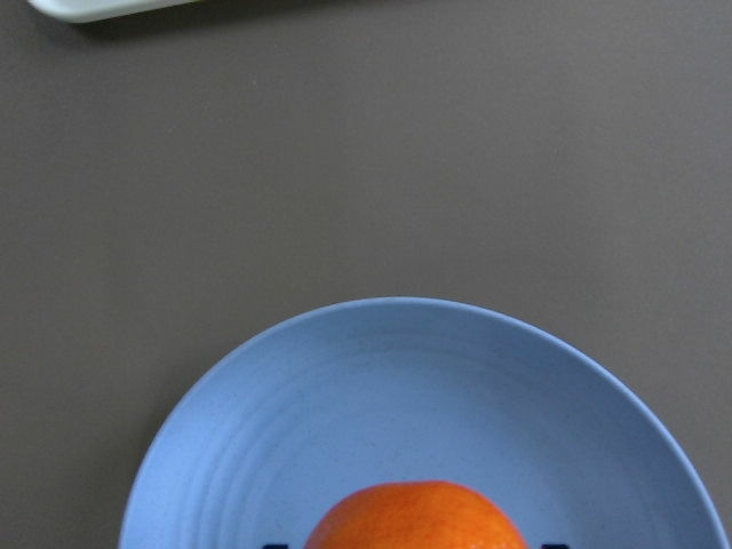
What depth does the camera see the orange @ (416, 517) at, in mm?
158

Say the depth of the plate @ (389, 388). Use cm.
22.0

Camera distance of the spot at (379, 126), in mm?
231

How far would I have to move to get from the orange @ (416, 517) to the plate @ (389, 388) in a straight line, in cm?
6.7

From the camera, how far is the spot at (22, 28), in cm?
26.4

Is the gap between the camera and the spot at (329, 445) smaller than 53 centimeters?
yes

